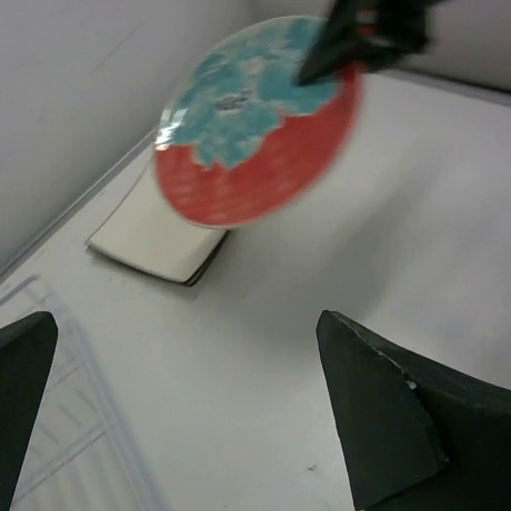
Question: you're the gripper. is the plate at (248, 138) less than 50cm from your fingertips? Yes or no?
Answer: Yes

